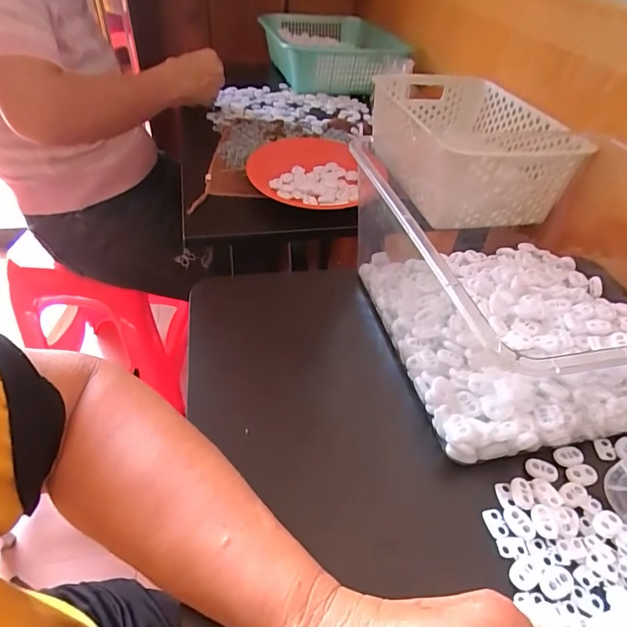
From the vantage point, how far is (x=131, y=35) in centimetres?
97.6

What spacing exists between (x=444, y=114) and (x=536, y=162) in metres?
0.303

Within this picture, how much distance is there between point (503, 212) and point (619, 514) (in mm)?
387

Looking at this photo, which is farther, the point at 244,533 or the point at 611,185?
the point at 611,185

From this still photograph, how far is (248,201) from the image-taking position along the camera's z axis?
0.575m

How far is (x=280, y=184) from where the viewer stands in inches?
23.64

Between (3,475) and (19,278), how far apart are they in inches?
30.52

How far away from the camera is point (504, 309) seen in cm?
39.7

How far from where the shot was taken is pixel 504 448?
1.056ft

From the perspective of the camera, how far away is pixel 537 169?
1.770ft

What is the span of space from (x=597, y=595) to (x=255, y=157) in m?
0.610

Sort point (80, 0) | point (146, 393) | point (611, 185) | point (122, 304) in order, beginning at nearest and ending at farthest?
point (146, 393), point (611, 185), point (80, 0), point (122, 304)

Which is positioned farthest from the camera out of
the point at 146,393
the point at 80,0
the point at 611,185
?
the point at 80,0

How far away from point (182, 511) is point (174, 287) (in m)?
0.679

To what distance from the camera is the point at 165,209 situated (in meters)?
0.800

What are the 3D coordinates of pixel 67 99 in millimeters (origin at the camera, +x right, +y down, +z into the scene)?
(-326, -284, 577)

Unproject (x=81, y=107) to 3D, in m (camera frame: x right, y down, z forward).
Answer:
(-0.309, -0.274, 0.579)

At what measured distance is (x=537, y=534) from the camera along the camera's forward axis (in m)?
0.291

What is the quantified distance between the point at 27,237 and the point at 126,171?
220 mm

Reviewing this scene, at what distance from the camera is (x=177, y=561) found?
8.71 inches

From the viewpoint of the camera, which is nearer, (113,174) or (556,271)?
(556,271)

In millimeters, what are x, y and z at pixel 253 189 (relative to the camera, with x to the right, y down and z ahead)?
(-79, -163, 572)

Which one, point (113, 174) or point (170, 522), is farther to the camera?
point (113, 174)
